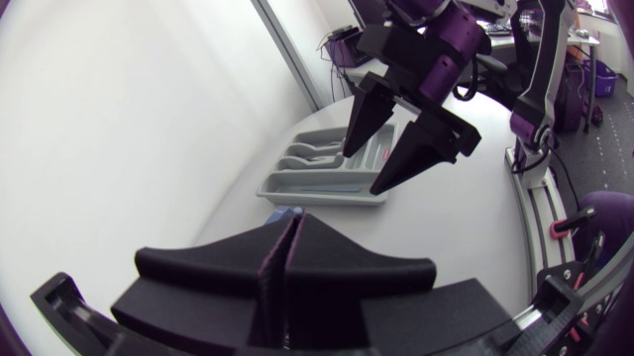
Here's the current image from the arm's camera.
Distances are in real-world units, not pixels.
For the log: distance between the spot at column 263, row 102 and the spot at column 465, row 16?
101.2 centimeters.
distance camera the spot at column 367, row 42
16.6 centimeters.
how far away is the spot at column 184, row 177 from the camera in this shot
69.3 centimeters.
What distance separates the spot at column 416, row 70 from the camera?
15.8 centimeters.
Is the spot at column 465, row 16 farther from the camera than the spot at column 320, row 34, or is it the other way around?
The spot at column 320, row 34.
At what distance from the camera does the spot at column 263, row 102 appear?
106.8 centimeters.
